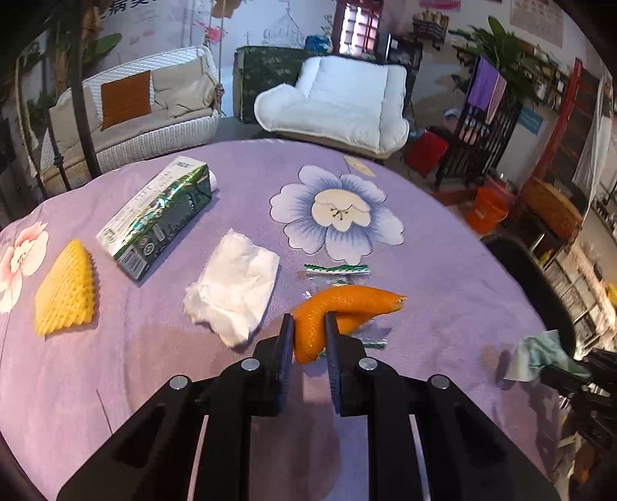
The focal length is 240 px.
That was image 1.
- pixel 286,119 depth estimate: 98.9 cm
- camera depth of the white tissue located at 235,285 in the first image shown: 16.7 cm
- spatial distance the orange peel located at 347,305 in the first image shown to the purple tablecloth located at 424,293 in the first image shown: 11.3 cm
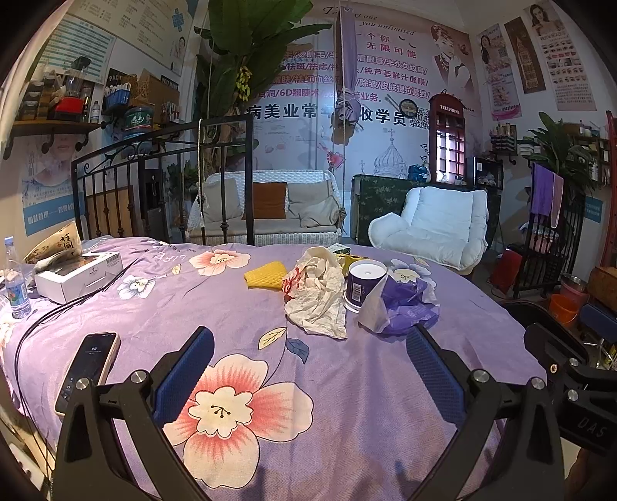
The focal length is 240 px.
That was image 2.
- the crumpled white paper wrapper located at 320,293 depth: 36.6 cm
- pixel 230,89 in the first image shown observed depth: 179.1 cm
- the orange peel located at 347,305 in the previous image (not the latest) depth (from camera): 12.6 cm
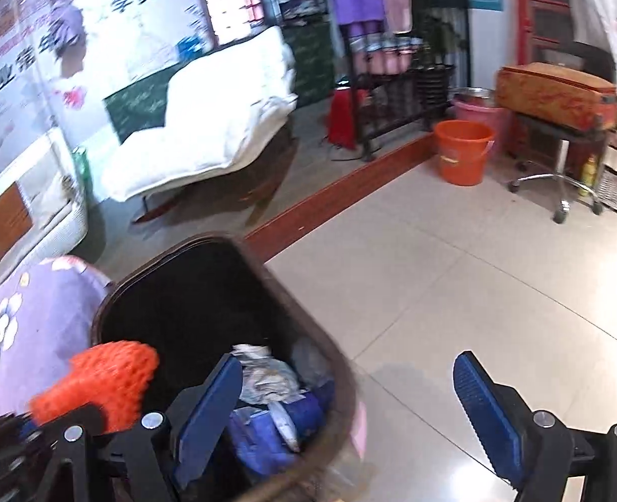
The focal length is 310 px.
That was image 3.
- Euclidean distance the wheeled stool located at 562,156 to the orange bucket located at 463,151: 50.2 cm
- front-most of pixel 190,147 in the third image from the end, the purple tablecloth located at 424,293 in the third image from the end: The purple tablecloth located at 424,293 in the third image from the end
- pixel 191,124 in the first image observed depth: 90.7 cm
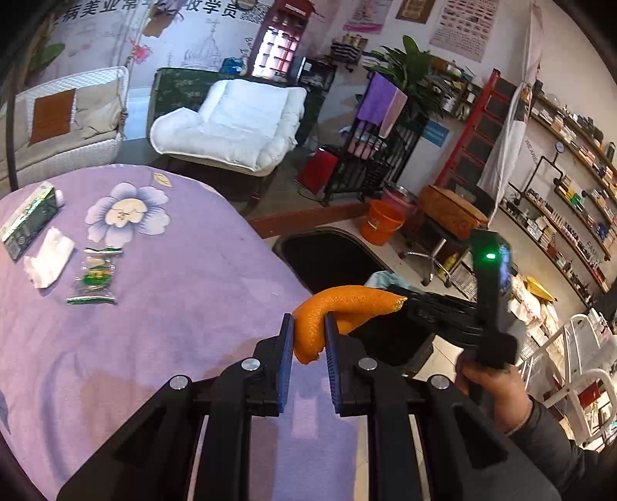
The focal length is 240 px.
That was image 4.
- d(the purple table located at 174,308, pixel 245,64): 276.8 cm
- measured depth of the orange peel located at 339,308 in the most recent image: 12.6 cm
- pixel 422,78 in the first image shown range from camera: 191.7 cm
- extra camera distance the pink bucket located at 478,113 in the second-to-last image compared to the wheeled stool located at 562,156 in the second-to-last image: 31.9 cm
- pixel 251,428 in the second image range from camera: 17.2 cm
